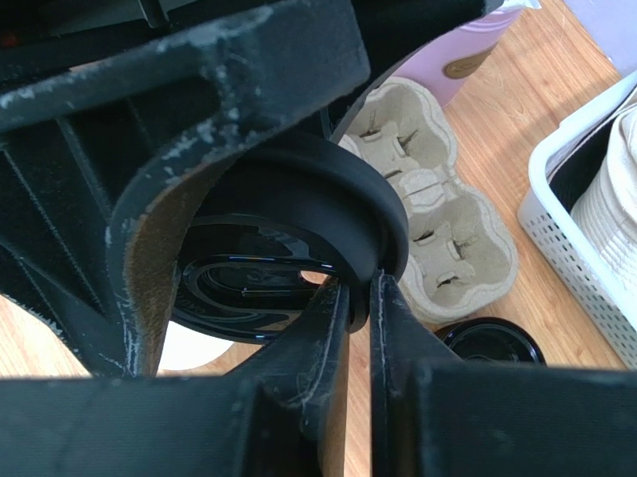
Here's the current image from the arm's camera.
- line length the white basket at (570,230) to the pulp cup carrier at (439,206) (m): 0.105
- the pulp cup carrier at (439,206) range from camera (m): 0.422
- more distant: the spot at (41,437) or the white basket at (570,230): white basket at (570,230)
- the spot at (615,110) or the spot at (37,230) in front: spot at (37,230)
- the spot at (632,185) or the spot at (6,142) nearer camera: spot at (6,142)
